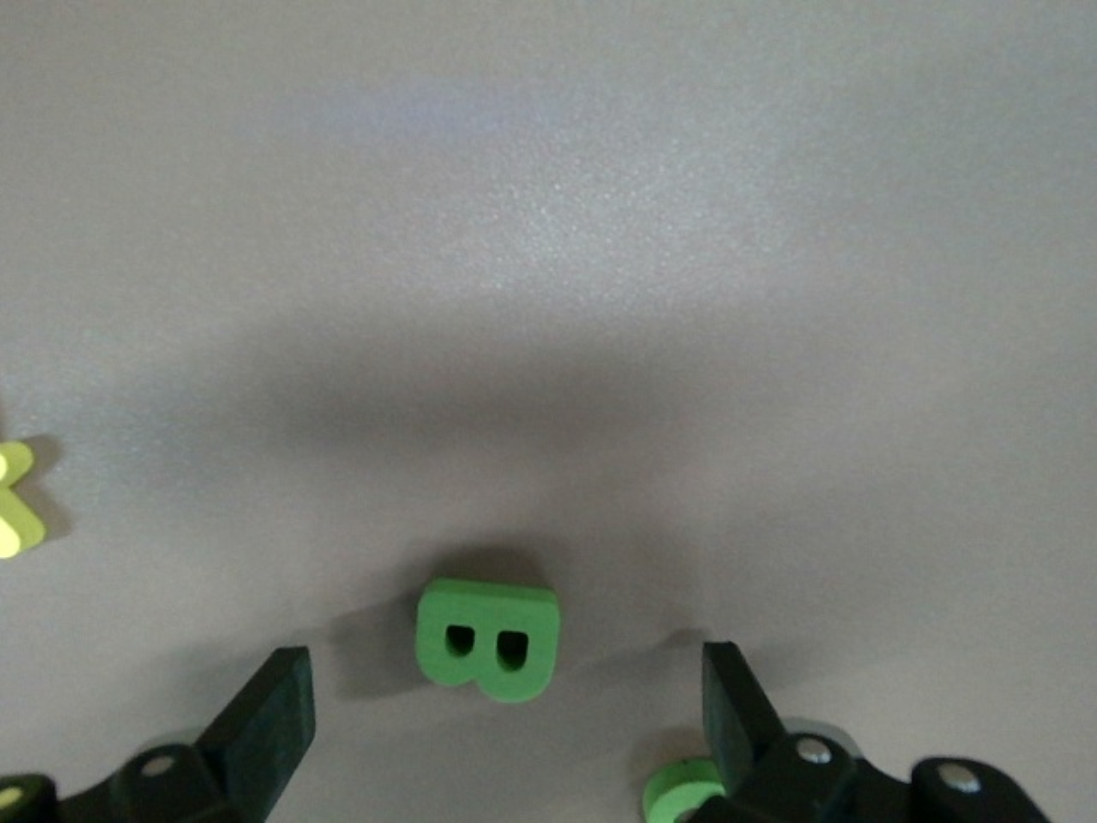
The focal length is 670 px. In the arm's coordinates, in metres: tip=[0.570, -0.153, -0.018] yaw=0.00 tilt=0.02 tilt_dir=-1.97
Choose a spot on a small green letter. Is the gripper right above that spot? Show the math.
Small green letter: pixel (485, 633)
Going straight down, the gripper lands at: (507, 655)
Gap right in the picture: about -0.003 m
Gap up in the picture: about 0.015 m
Picture right, in the arm's axes = (cos(yaw), sin(yaw)) = (cos(0.00), sin(0.00)) = (1.000, 0.000)
Picture up, in the arm's axes = (-sin(yaw), cos(yaw)) = (0.000, 1.000)
Move = gap right * picture right + gap up * picture up = -0.003 * (1.000, 0.000) + 0.015 * (0.000, 1.000) = (-0.003, 0.015) m
Target = tip + move = (0.570, -0.153) + (-0.003, 0.015) = (0.567, -0.138) m
Distance to move = sqrt((-0.003)^2 + 0.015^2) = 0.015 m
Lined up (within 0.02 m)? 0.015 < 0.02, so yes
